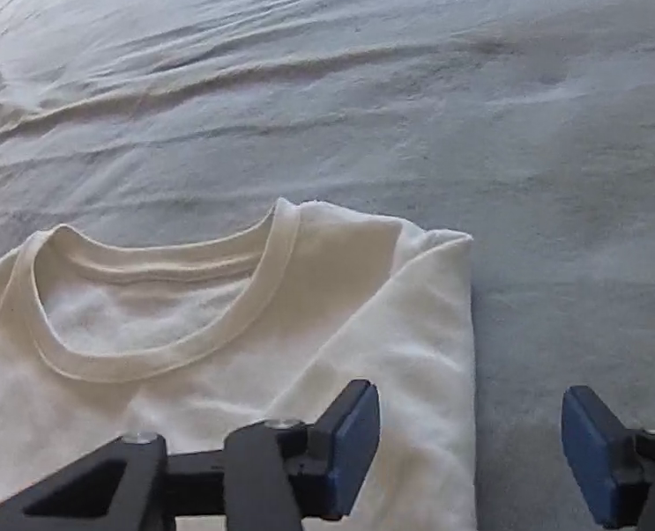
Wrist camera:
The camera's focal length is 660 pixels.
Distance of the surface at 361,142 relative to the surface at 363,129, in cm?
approx 1.2cm
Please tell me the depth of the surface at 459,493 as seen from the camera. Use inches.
Looks like 6.9in.
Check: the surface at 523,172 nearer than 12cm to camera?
no
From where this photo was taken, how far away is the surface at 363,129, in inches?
About 13.3in from the camera.
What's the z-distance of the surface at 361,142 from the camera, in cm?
It's 33.1cm away.
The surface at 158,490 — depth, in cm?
Depth: 8.3cm.
